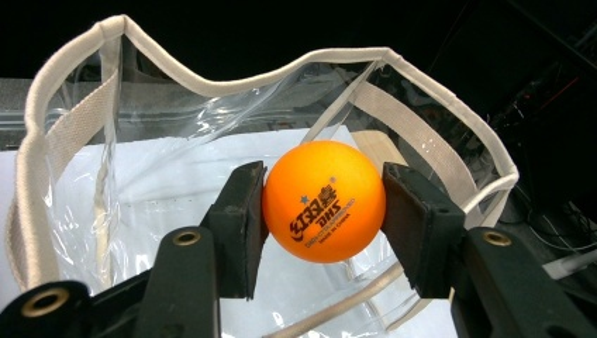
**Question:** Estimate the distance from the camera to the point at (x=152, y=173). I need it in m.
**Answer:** about 0.343 m

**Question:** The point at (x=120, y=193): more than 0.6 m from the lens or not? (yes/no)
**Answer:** no

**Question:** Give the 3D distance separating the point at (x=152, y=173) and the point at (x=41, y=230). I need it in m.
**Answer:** about 0.272 m

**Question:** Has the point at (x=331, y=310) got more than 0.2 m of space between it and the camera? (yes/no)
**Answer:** no

